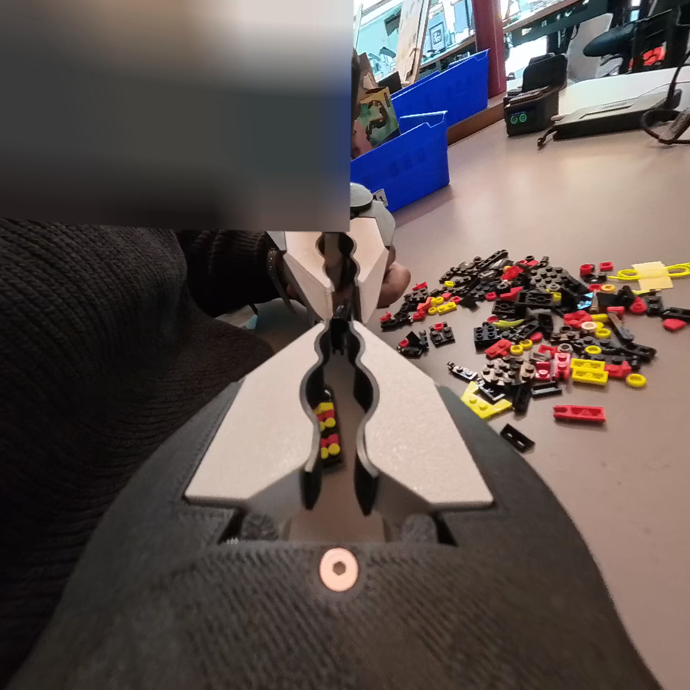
Is it pixel 275,447 or pixel 22,463 that's closer to the camera?
Answer: Pixel 275,447
Give the depth of pixel 506,227 relative to the camera.
Answer: Approximately 36.7 cm
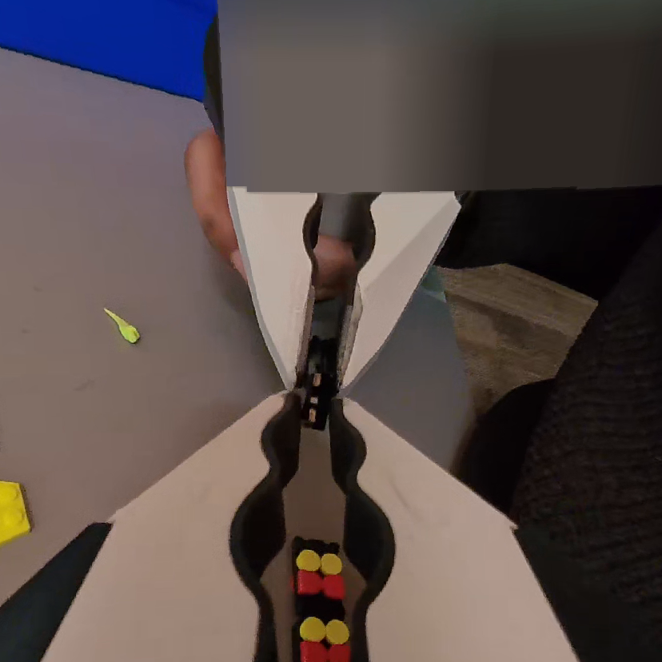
Is it pixel 66,28 or pixel 250,308 that's closer to the camera?
Answer: Pixel 250,308
Give the depth of pixel 69,378 relative to the camera.
Answer: Approximately 23.0 cm
